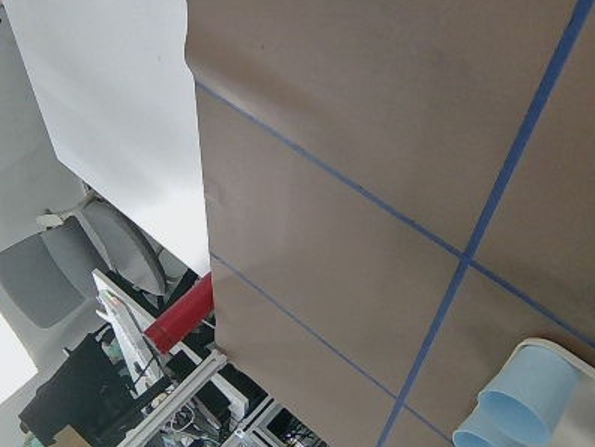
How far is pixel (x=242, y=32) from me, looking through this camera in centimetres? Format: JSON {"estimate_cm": 73.8}
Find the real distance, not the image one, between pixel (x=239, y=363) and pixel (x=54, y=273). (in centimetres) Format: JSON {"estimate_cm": 190.8}
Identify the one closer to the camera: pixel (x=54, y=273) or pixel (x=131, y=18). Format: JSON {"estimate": "pixel (x=131, y=18)"}
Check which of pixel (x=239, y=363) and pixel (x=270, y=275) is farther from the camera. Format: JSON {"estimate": "pixel (x=239, y=363)"}
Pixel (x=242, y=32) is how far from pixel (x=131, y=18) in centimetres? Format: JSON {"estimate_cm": 42.2}
